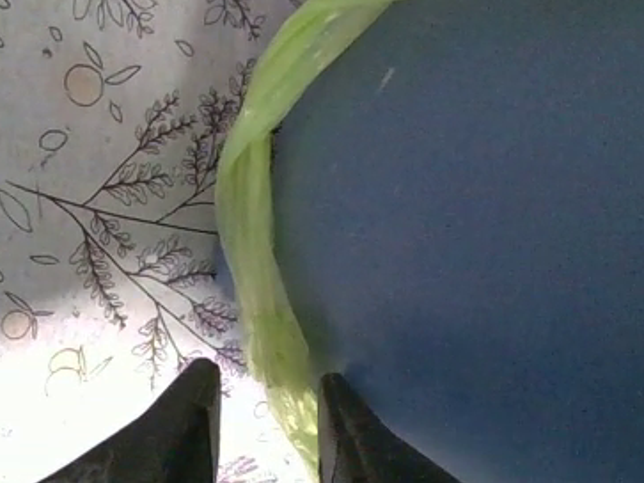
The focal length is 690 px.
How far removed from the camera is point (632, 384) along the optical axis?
10.1cm

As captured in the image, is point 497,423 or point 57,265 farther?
point 57,265

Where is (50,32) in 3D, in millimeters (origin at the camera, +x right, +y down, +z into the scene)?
(-57, -44, 146)

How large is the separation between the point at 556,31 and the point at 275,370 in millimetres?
90

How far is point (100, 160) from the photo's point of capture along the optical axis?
0.160 m

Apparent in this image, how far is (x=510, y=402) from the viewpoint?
0.114m

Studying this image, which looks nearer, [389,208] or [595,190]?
[595,190]

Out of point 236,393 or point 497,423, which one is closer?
point 497,423

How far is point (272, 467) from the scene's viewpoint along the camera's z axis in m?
0.226

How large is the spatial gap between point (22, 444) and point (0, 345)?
0.090 ft

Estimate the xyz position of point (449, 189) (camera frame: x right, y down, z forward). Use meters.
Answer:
(0.021, -0.009, 0.120)

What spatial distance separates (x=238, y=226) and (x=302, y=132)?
1.04 inches

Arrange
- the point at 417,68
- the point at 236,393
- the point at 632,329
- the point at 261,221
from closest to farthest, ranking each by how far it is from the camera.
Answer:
1. the point at 632,329
2. the point at 417,68
3. the point at 261,221
4. the point at 236,393

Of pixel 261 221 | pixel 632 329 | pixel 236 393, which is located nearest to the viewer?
pixel 632 329

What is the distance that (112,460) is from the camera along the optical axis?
8.8 cm

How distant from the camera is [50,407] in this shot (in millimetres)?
164

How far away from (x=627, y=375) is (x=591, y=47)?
48mm

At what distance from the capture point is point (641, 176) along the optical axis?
0.100m

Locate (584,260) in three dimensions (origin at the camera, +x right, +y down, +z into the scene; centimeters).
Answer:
(3.9, 0.3, 10.4)

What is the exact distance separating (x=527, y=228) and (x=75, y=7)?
0.344 ft

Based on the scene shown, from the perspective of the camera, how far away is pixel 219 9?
17.5 centimetres

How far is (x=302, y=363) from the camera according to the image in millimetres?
154

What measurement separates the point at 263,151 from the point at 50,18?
0.052 metres
